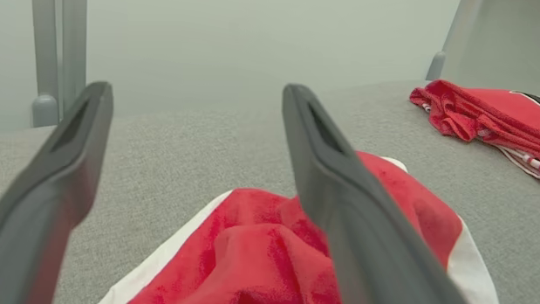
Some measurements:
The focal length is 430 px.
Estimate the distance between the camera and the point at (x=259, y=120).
463 millimeters
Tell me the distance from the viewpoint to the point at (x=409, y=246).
72 millimeters
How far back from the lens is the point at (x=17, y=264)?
61 millimeters
